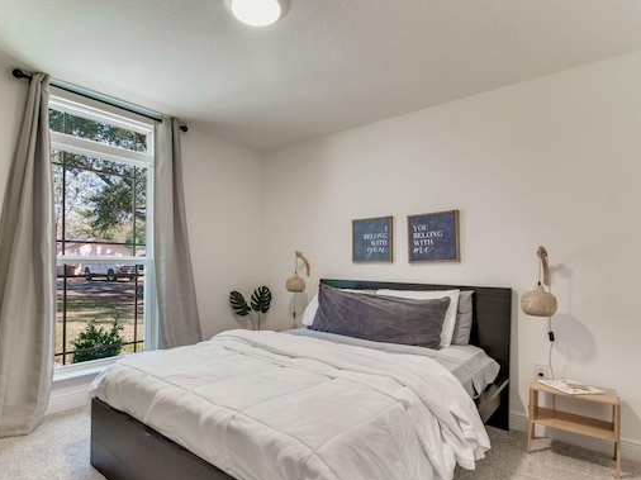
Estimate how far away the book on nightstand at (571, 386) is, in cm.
224.8
